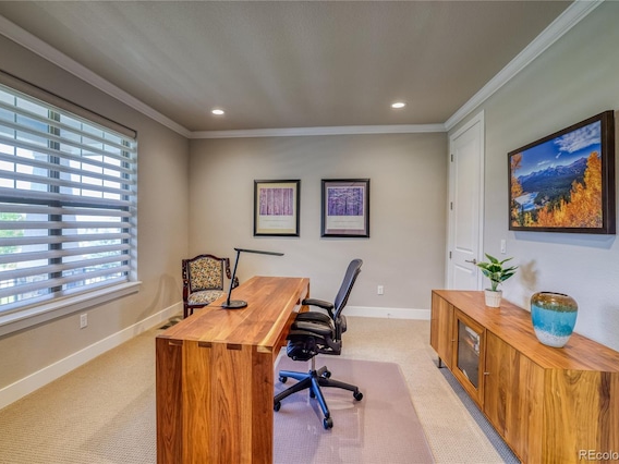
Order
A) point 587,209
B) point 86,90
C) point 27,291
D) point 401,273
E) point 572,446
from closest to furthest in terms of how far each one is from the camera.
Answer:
point 572,446 → point 587,209 → point 27,291 → point 86,90 → point 401,273

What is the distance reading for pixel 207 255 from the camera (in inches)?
144

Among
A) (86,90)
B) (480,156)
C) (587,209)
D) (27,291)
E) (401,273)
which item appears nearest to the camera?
(587,209)

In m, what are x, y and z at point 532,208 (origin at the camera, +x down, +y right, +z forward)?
(-0.17, 1.59, 2.07)

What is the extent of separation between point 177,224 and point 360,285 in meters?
2.65

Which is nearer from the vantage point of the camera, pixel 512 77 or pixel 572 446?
pixel 572 446

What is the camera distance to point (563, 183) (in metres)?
1.77

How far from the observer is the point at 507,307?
2.15m

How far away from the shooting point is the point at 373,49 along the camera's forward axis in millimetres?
2102

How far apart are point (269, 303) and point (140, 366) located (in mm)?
1502

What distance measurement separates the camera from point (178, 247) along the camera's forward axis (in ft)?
12.6

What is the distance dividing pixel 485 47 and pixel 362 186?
1.97 m

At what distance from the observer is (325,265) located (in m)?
3.92

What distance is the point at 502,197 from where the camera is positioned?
2497 mm

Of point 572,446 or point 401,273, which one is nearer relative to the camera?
point 572,446

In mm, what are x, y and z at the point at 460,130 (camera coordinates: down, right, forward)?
(-1174, 1732, 3304)

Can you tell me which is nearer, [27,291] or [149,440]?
[149,440]

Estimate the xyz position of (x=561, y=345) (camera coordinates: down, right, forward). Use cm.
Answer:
(57, 127, 146)

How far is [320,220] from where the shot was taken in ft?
12.8

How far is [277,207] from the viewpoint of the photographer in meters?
3.97

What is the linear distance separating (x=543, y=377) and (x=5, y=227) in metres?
3.26

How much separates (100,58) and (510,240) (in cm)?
362

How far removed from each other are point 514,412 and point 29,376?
125 inches
